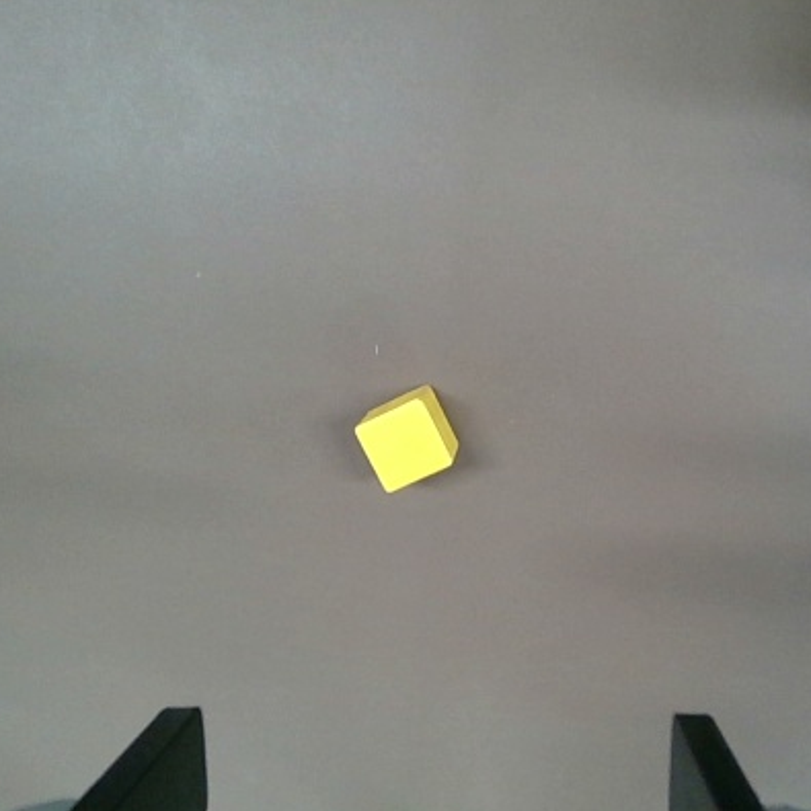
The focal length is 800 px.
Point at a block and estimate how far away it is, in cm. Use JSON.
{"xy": [407, 440], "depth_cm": 51.6}
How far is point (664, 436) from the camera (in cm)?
56.0
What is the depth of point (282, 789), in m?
0.649
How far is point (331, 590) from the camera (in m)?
0.602
